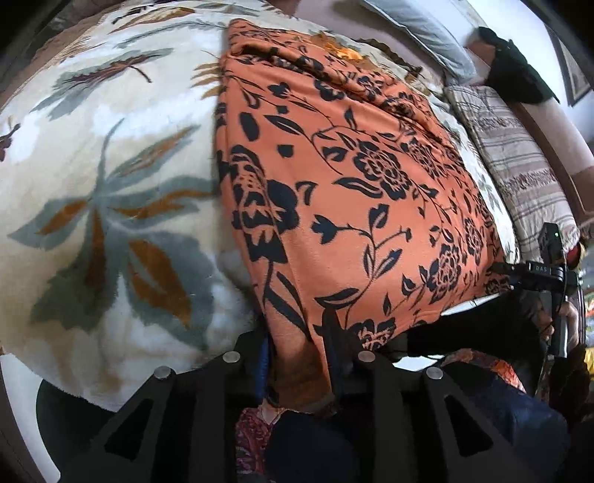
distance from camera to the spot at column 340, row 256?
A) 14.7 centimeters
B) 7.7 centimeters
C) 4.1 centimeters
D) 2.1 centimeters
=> A) 14.7 centimeters
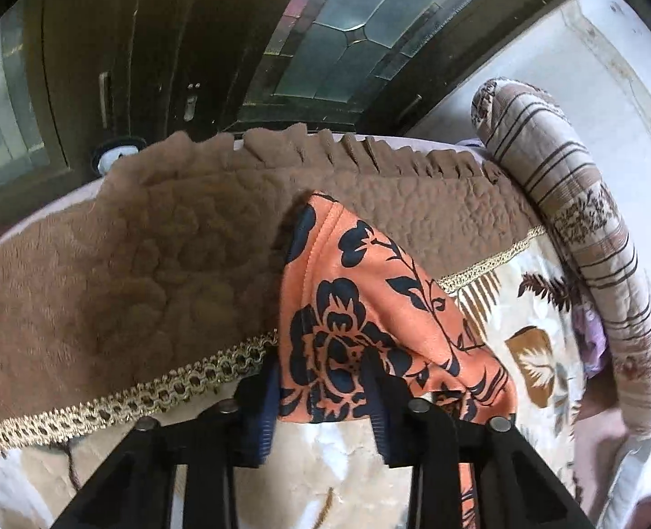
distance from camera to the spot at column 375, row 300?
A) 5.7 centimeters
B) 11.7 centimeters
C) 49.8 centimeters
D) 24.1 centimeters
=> B) 11.7 centimeters
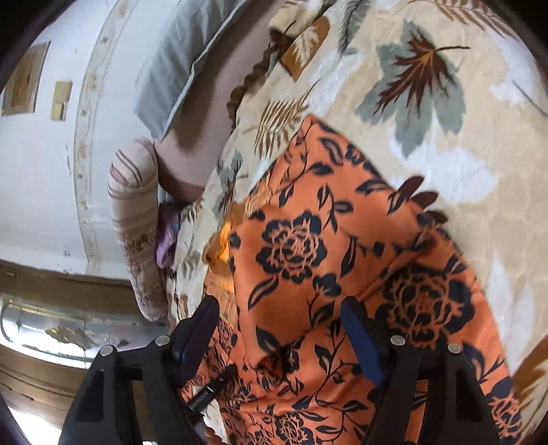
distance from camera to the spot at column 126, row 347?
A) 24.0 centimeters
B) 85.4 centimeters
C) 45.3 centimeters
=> B) 85.4 centimeters
